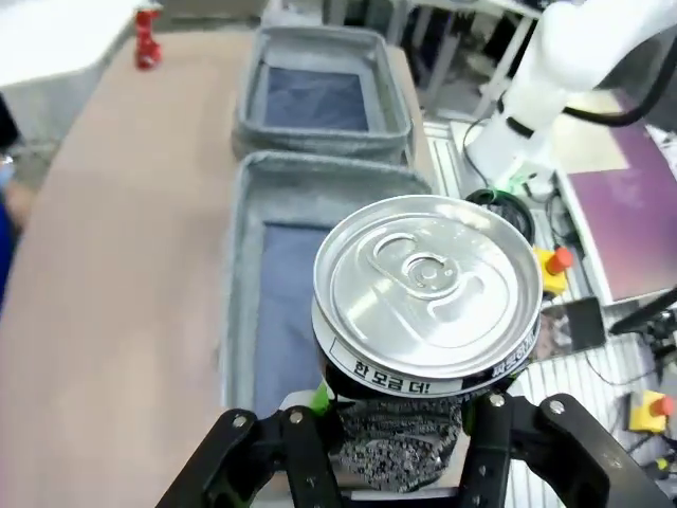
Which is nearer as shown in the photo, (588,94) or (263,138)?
(263,138)

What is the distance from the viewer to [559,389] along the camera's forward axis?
0.558 meters

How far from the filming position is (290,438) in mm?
94

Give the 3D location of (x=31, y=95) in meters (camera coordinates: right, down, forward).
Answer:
(-0.686, -0.365, 0.598)

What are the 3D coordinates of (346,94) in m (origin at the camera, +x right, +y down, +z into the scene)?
(0.012, -0.276, 0.603)

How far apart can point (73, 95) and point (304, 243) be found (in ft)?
2.155

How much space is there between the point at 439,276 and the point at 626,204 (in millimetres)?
844

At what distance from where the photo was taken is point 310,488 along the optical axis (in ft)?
0.252

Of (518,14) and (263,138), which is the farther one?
(518,14)

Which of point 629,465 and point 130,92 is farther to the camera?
point 130,92

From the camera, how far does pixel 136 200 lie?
0.454m

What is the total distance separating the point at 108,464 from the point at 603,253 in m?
0.869

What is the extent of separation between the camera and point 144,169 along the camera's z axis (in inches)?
18.86

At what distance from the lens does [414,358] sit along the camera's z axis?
0.093m

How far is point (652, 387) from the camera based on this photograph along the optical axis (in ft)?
1.869

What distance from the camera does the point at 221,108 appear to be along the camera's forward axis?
1.829 feet

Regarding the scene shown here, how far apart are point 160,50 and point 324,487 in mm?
800
